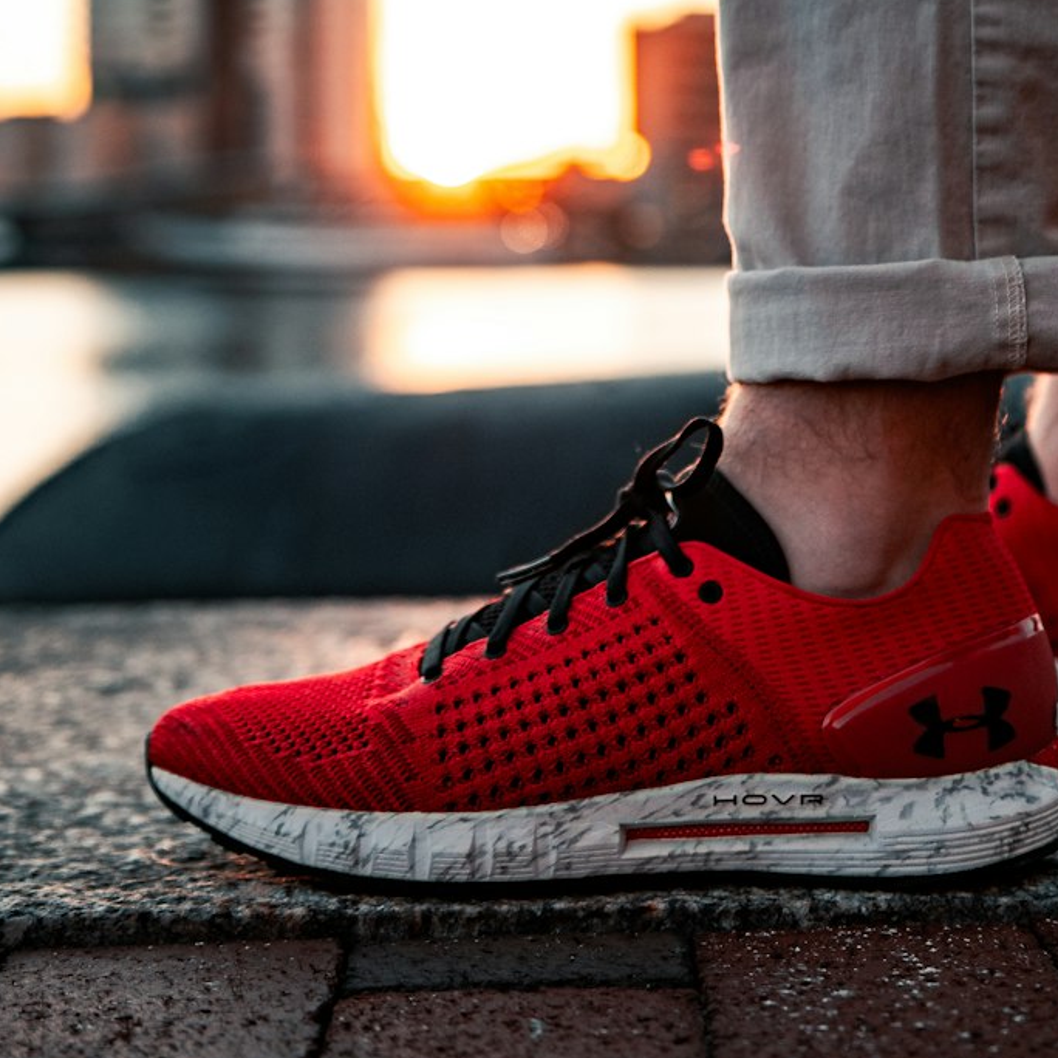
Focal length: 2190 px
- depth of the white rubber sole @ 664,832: 70.6 centimetres
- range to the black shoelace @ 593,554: 75.2 centimetres
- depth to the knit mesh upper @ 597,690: 71.7 centimetres
